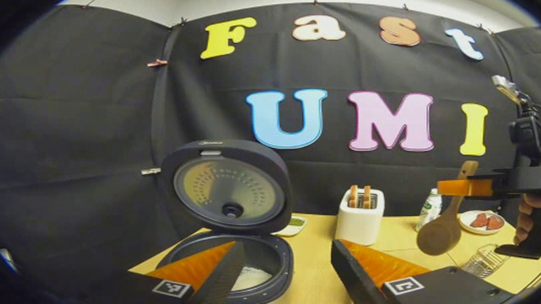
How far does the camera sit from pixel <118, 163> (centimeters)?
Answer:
85.0 cm, roughly.
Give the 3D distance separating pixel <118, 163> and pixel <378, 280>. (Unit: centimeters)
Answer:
110.7 cm
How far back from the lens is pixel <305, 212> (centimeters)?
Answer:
Close to 92.4 cm.
